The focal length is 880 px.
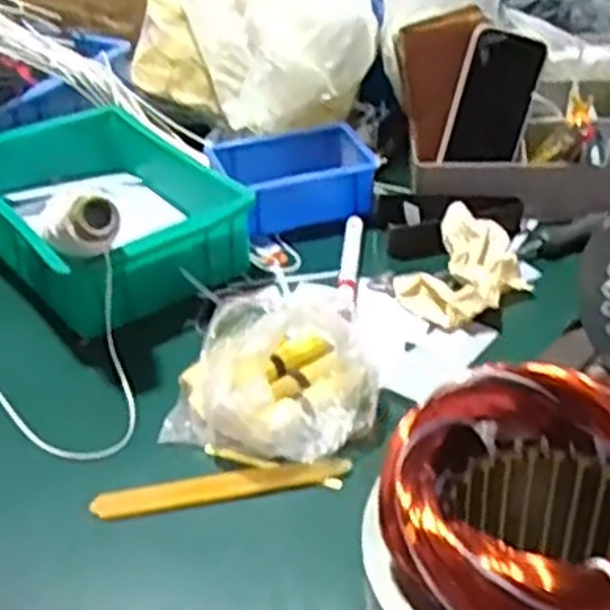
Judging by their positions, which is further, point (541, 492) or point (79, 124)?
point (79, 124)

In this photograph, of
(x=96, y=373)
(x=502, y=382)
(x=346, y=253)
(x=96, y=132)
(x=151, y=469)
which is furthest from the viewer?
(x=96, y=132)

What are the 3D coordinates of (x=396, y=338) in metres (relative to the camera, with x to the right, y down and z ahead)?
(0.073, 0.027, 0.698)

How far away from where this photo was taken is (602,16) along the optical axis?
1.17 metres

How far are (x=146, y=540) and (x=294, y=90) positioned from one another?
18.83 inches

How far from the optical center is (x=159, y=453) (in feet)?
1.98

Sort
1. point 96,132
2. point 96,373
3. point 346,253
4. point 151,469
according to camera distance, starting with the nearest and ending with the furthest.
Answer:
1. point 151,469
2. point 96,373
3. point 346,253
4. point 96,132

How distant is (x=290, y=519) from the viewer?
0.55m

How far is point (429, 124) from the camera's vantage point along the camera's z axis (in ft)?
2.69

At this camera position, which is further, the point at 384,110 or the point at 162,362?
the point at 384,110

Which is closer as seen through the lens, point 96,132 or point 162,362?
point 162,362

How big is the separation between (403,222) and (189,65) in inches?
11.43

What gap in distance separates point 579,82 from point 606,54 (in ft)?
0.13

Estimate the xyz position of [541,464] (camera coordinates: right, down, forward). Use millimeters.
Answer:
(108, 73, 392)

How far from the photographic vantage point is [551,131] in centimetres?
83.6

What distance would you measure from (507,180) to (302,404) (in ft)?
1.16

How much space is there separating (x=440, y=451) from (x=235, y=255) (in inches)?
16.66

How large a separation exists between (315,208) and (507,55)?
8.59 inches

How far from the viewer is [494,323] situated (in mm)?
717

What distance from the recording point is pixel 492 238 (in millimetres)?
771

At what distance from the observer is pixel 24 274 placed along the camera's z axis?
75.8 centimetres

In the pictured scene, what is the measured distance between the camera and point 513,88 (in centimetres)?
80.8

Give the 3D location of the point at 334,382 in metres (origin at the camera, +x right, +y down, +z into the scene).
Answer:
(0.021, 0.055, 0.616)
